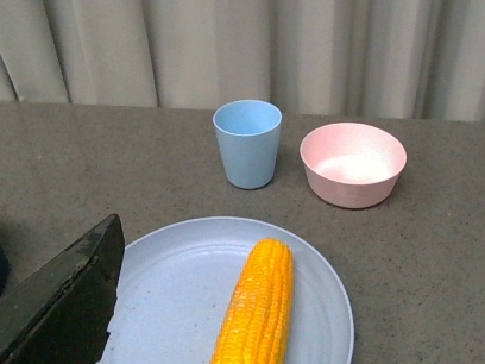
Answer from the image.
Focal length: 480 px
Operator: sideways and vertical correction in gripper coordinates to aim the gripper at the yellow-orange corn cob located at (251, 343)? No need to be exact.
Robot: 2 cm to the left; 22 cm down
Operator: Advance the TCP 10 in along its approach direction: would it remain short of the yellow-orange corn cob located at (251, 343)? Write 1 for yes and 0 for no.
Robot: 0
